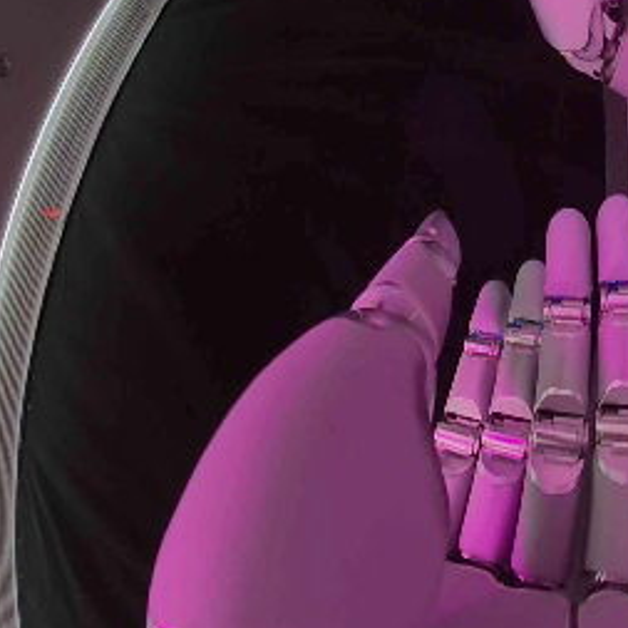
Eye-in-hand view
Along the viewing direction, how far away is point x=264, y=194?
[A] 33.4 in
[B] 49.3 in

[A] 33.4 in

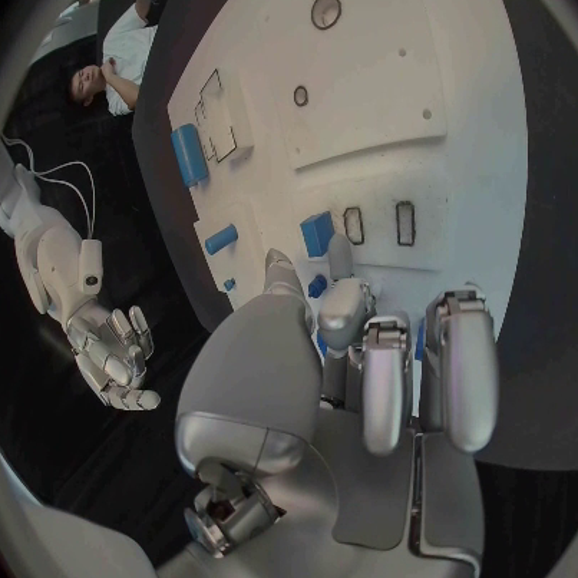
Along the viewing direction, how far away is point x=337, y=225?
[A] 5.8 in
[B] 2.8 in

[A] 5.8 in

